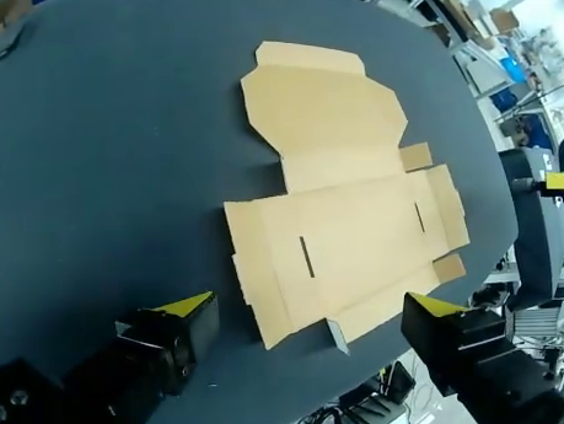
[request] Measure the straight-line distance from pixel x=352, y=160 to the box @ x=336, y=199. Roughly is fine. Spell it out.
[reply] Six centimetres
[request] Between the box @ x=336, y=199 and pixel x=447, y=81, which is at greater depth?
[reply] Pixel x=447, y=81
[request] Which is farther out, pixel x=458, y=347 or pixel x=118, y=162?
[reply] Pixel x=118, y=162
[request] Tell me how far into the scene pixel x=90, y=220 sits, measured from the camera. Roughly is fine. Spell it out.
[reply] Twenty centimetres
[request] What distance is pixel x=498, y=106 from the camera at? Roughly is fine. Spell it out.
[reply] Two hundred fifty-six centimetres
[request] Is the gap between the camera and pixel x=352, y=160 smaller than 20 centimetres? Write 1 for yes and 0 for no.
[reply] 0
